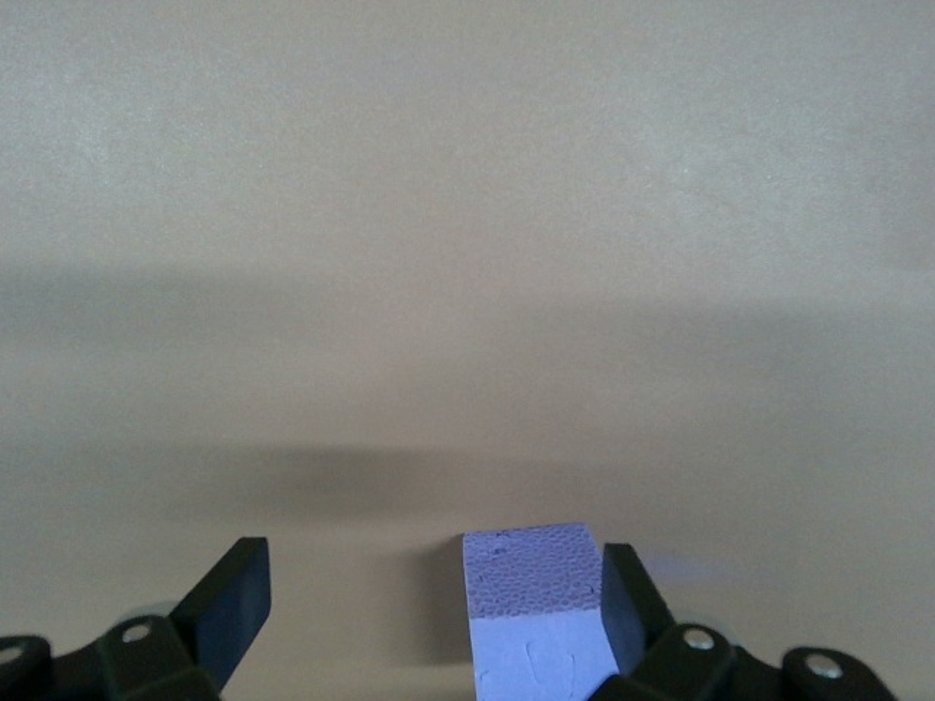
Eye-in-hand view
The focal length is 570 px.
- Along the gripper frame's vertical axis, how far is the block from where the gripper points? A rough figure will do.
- 5 centimetres down
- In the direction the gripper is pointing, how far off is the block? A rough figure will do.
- Roughly 4 centimetres
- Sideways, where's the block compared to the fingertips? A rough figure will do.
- 4 centimetres to the right
